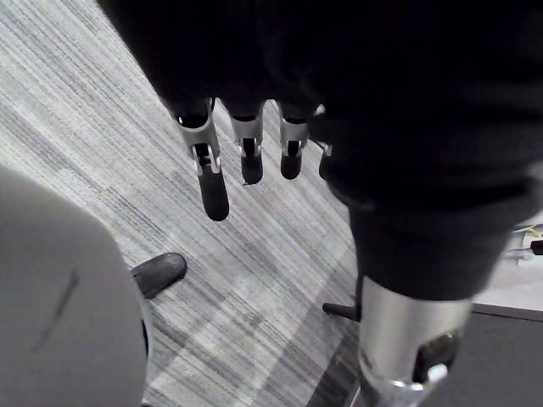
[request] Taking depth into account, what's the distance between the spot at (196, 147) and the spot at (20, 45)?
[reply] 0.592 m
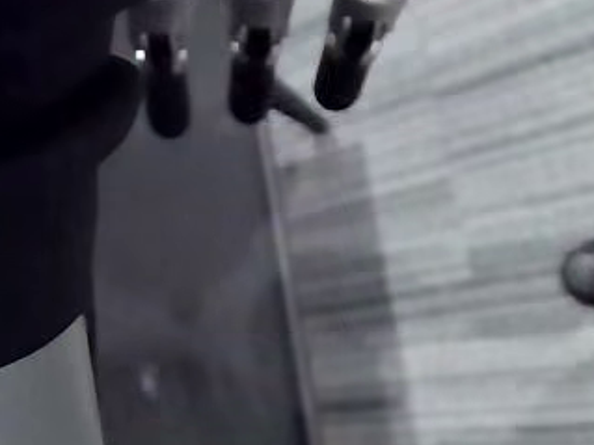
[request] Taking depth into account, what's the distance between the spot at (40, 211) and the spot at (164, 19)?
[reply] 0.082 m
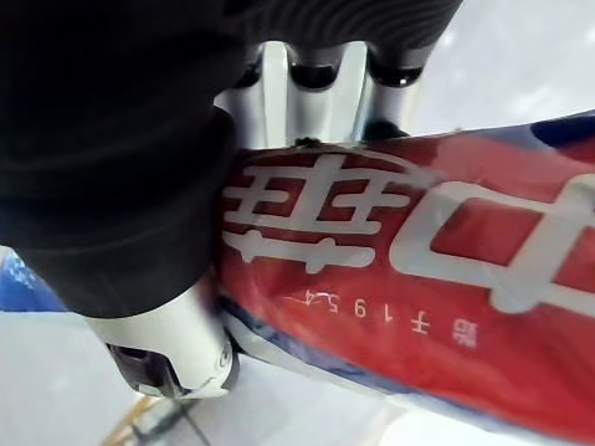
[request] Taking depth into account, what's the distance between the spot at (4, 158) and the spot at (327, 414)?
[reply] 0.640 m
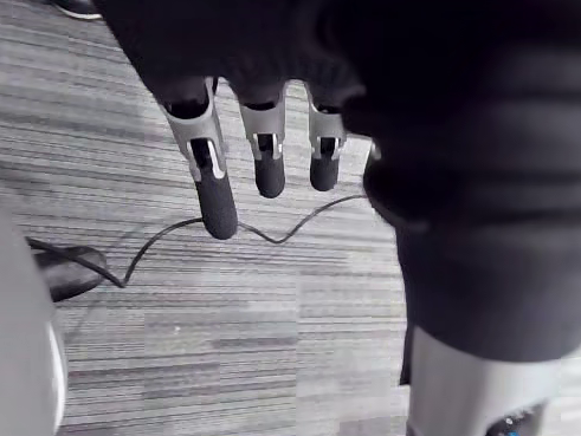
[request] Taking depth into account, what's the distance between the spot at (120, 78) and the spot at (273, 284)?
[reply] 0.436 m
